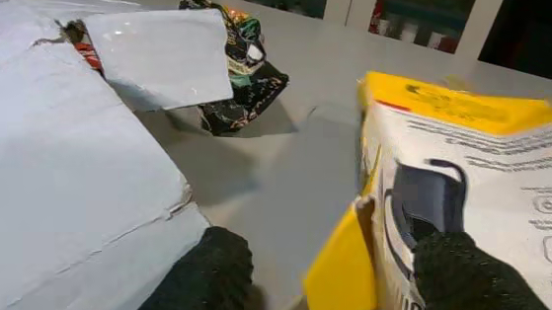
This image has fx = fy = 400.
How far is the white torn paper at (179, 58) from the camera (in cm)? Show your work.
Real size ~ 4.0 cm
Endpoints: (103, 64), (224, 55)
Size in the image = sqrt((224 - 103)**2 + (64 - 55)**2) = 121 px
Distance = focal length * real size / size in the image = 400 * 4.0 / 121 = 13.2 cm
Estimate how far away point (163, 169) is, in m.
0.093
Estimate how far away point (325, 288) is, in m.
0.093
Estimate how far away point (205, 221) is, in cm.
9.3
